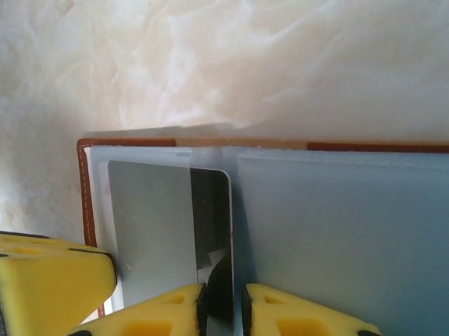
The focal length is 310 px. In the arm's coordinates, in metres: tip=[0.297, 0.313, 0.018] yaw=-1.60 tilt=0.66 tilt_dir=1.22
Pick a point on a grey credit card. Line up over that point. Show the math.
Grey credit card: at (149, 226)
Where the gripper would land: (228, 295)
Gap right in the picture ≈ -0.037 m
Gap up in the picture ≈ 0.013 m
Picture right, in the arm's axes = (cos(yaw), sin(yaw)) = (cos(-1.60), sin(-1.60)) = (-0.029, -1.000)
Picture up, in the arm's axes = (-sin(yaw), cos(yaw)) = (1.000, -0.029)
Move = gap right * picture right + gap up * picture up = -0.037 * (-0.029, -1.000) + 0.013 * (1.000, -0.029) = (0.014, 0.037) m
Target = tip + move = (0.297, 0.313) + (0.014, 0.037) = (0.311, 0.350) m
Length of the move = sqrt(0.014^2 + 0.037^2) = 0.040 m
Lined up to begin with (within 0.02 m)? 0.040 >= 0.02, so no
